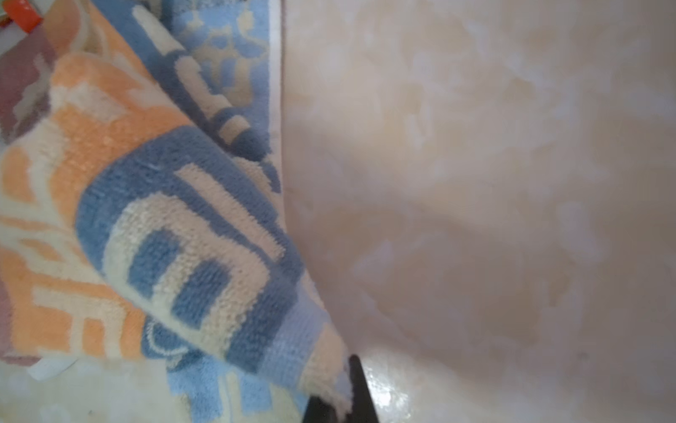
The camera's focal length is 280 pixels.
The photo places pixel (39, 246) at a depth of 11.3 cm.
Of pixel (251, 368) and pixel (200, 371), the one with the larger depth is pixel (200, 371).
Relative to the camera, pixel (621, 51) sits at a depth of 11.9 cm.
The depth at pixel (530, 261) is 12.5 cm.
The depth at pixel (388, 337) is 13.7 cm.
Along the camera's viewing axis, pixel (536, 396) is 12.3 cm out.
